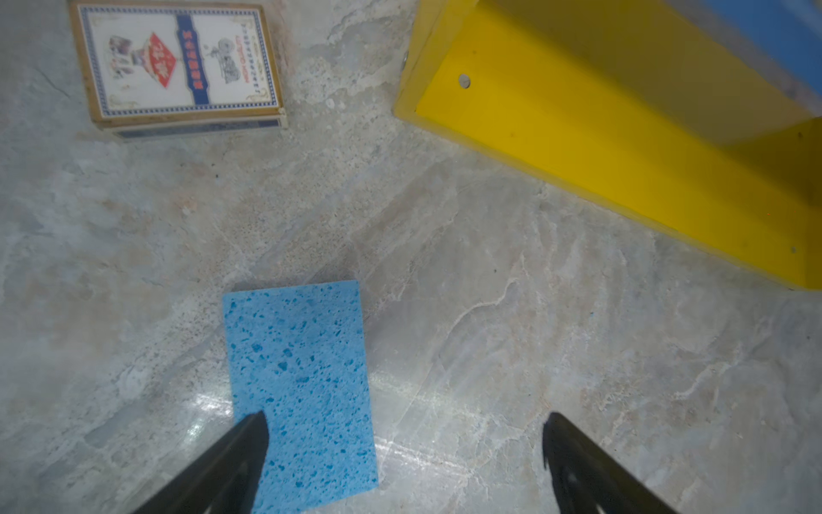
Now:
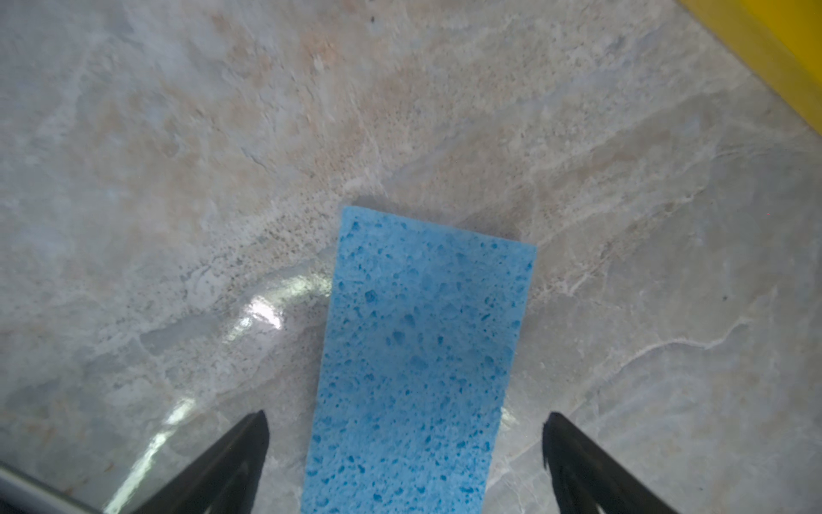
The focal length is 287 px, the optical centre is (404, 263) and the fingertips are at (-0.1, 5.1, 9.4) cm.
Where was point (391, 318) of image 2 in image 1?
[274, 355]
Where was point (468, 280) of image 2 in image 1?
[319, 314]
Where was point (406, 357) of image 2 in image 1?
[292, 377]
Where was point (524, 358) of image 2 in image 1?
[383, 350]
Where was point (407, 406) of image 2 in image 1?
[302, 410]
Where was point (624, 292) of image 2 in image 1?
[432, 287]
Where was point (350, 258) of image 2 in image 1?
[235, 326]
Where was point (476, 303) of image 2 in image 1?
[329, 326]
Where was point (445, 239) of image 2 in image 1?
[296, 294]
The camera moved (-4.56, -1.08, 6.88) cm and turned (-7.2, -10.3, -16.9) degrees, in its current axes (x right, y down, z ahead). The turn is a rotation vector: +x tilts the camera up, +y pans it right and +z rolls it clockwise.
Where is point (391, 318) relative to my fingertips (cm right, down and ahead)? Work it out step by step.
Same point in image 1: (274, 355)
Lens distortion: small
With the camera's turn undone = (274, 355) rotated by (7.2, 10.3, 16.9) degrees = (320, 282)
Shift in x = 320 - 391 = -71 px
Pixels from centre = 320 - 404 = -84 px
Depth = (focal length * move right - pixels from centre * move ahead) / shift = (287 * (-4.56) - (-84) * 6.88) / (-71) = (-1308.72 - (-577.92)) / (-71) = -730.8 / (-71) = 10.3 cm
Right of the camera: about -0.5 cm
Down from the camera: about 1.8 cm
Offset = (right, down, depth) - fingertips = (-0.5, 1.8, 10.3) - (-0.1, 5.1, 9.4) = (-0.4, -3.3, 0.9) cm
Is that point where the fingertips would close? no
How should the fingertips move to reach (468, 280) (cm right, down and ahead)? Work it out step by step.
Same point in image 1: (319, 314)
Lens distortion: small
With the camera's turn undone = (319, 314) rotated by (7.2, 10.3, 16.9) degrees = (367, 258)
Shift in x = 367 - 468 = -101 px
Pixels from centre = 367 - 404 = -37 px
Depth = (focal length * move right - pixels from centre * move ahead) / shift = (287 * (-4.56) - (-37) * 6.88) / (-101) = (-1308.72 - (-254.56)) / (-101) = -1054.16 / (-101) = 10.4 cm
Right of the camera = (x - centre x) * depth / focal length = (468 - 404) * 10.4 / 287 = 2.3 cm
Down from the camera = (y - centre y) * depth / focal length = (280 - 263) * 10.4 / 287 = 0.6 cm
Offset = (right, down, depth) - fingertips = (2.3, 0.6, 10.4) - (-0.1, 5.1, 9.4) = (2.4, -4.5, 1.0) cm
Is that point where the fingertips would close? no
